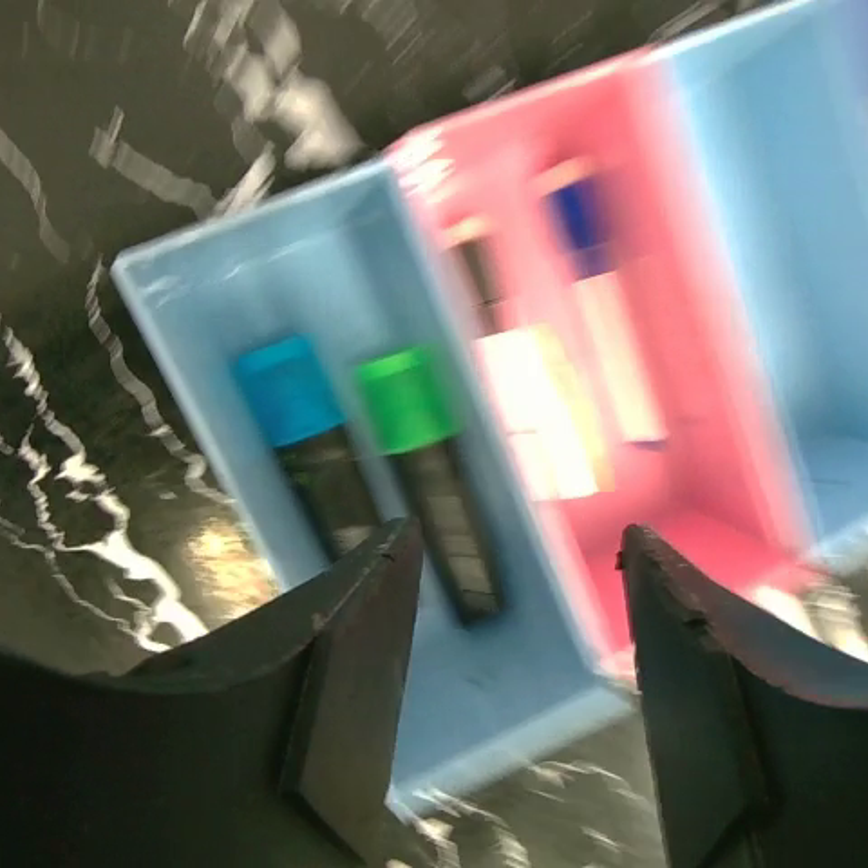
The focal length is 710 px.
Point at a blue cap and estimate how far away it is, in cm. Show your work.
Position in the image: (281, 378)
Endpoints: (266, 345), (309, 437)
Span in the image = sqrt((309 - 266)**2 + (437 - 345)**2) = 102 px
Actual span ~ 3.2 cm
Distance = focal length * actual span / span in the image = 710 * 3.2 / 102 = 22.3 cm
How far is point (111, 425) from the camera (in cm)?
23.3
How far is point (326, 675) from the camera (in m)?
0.078
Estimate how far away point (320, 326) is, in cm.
24.3
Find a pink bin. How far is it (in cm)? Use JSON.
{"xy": [706, 483], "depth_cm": 27.3}
